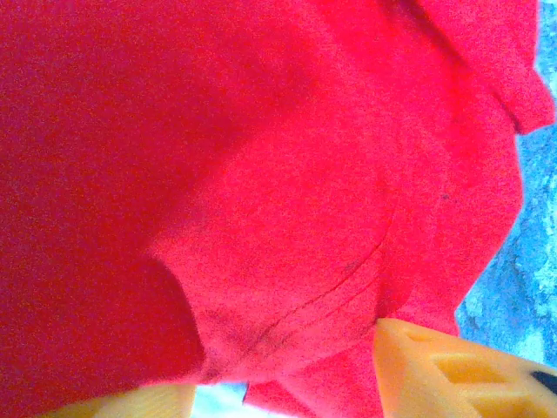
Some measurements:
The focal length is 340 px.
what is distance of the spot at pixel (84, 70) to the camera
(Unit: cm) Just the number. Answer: 7.6
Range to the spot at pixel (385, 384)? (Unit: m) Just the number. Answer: 0.083
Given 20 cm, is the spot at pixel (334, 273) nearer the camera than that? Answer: Yes.
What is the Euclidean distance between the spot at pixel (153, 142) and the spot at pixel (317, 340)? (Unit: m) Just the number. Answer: 0.071
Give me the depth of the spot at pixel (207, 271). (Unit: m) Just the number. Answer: 0.084
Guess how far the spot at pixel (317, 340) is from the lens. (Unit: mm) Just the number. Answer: 101
